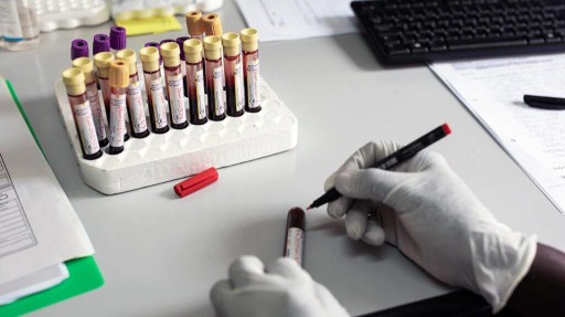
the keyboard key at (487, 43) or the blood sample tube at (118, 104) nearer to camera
the blood sample tube
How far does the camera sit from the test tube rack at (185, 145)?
about 87.7 cm
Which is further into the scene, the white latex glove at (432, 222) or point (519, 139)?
point (519, 139)
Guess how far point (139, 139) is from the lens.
about 88.0 cm
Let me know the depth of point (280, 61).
about 106.2 cm
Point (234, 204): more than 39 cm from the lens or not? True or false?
true
